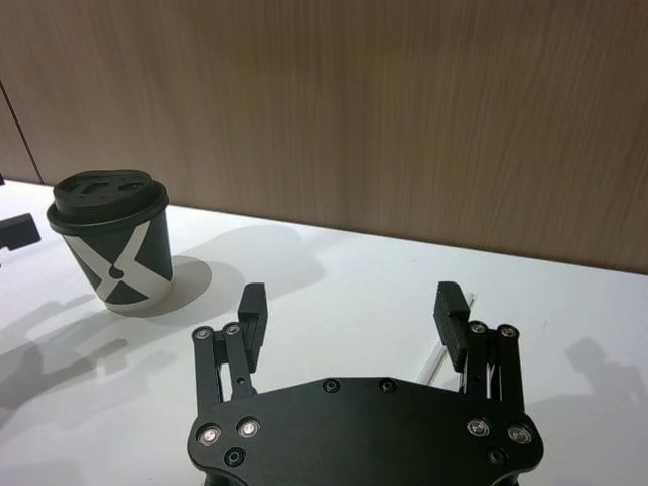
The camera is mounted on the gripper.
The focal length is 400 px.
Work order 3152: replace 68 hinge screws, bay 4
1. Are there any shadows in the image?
Yes, several soft, overlapping shadows fall across the white surface.
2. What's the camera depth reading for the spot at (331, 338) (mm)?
322
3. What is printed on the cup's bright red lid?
The cup's lid is black, not bright red.
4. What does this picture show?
A black two-fingered gripper is held open over a white surface, with a lidded paper cup to the left, a thin pale stick-like item partly hidden behind the right finger, and a wood-grain panel behind.
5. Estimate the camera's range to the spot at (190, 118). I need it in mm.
453
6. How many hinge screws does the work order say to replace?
68 hinge screws
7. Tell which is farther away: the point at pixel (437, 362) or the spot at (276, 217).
spot at (276, 217)
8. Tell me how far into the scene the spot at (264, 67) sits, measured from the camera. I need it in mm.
396
